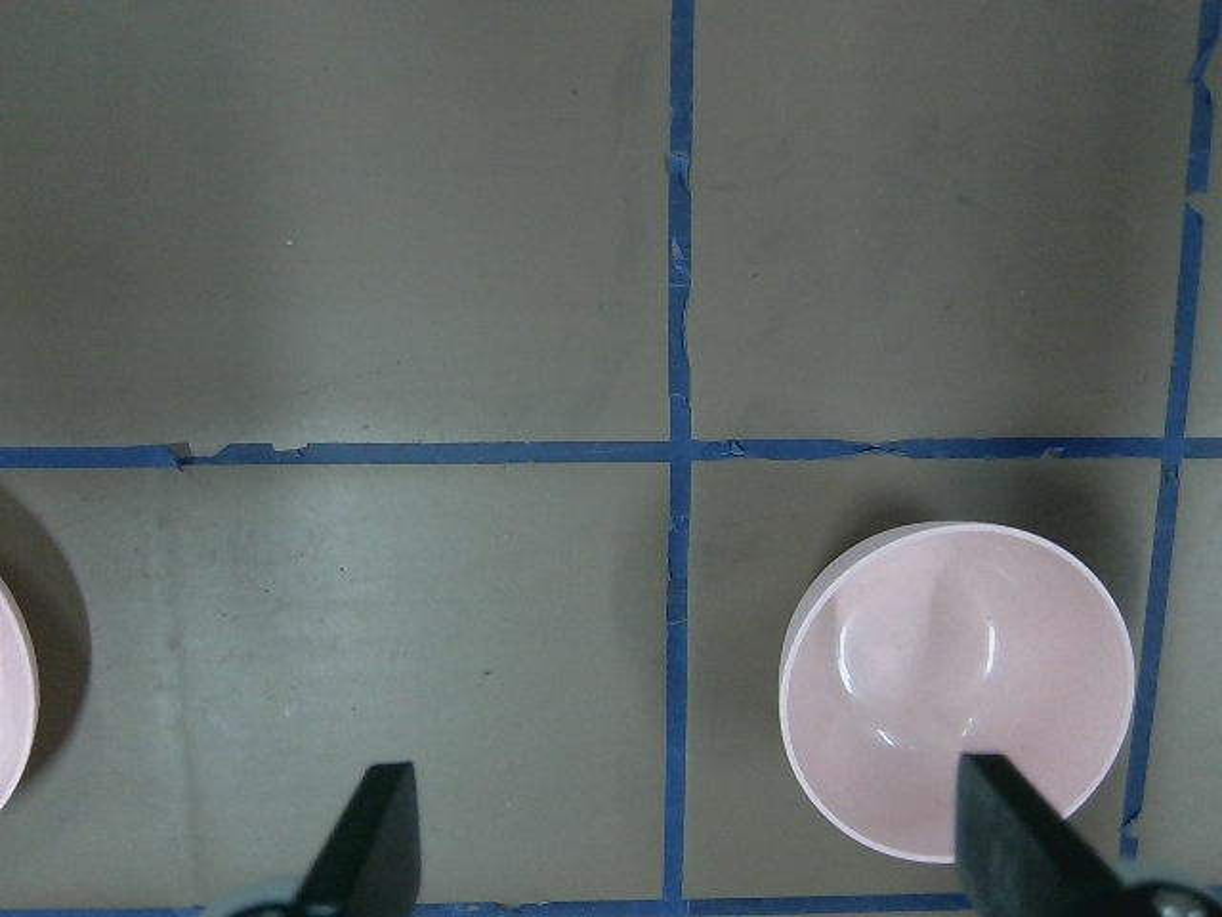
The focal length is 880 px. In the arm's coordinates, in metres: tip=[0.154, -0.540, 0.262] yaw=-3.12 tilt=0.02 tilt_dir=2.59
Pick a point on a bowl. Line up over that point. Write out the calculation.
Bowl: pixel (953, 688)
Where the gripper would land: (633, 525)
Error right in the picture ≈ 0.155 m
Error up in the picture ≈ -0.085 m
Picture right, in the arm's axes = (cos(yaw), sin(yaw)) = (cos(-3.12), sin(-3.12)) = (-1.000, -0.022)
Picture up, in the arm's axes = (-sin(yaw), cos(yaw)) = (0.022, -1.000)
Move = error right × picture right + error up × picture up = 0.155 × (-1.000, -0.022) + (-0.085) × (0.022, -1.000) = (-0.157, 0.082) m
Goal = tip + move = (0.154, -0.540) + (-0.157, 0.082) = (-0.003, -0.458) m
Distance to move = √((-0.157)² + 0.082²) = 0.177 m
Lined up already (within 0.02 m)? 0.177 ≥ 0.02, so no
